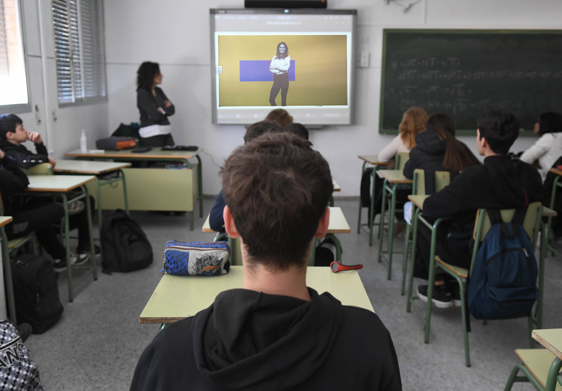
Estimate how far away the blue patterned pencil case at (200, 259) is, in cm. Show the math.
Endpoints: (164, 257), (229, 259)
Real size ~ 22.5 cm
Apparent size = sqrt((229 - 164)**2 + (259 - 257)**2) = 65 px
Focal length ~ 460 px
Distance = focal length * real size / apparent size = 460 * 22.5 / 65 = 159.2 cm
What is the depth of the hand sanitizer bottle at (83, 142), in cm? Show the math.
Endpoints: (83, 129), (83, 153)
Real size ~ 22.5 cm
Apparent size = 153 - 129 = 24 px
Distance = focal length * real size / apparent size = 460 * 22.5 / 24 = 431.2 cm
